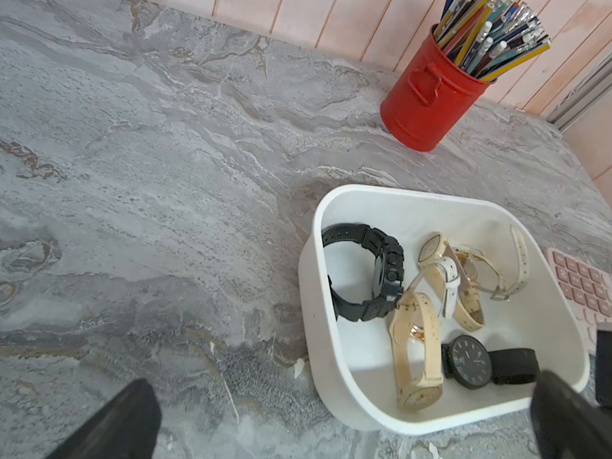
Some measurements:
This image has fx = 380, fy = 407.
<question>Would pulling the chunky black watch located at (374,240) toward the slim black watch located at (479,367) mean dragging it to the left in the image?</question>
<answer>no</answer>
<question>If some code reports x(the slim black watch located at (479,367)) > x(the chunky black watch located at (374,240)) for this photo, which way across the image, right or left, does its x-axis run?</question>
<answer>right</answer>
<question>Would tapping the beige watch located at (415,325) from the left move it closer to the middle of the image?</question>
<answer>no</answer>
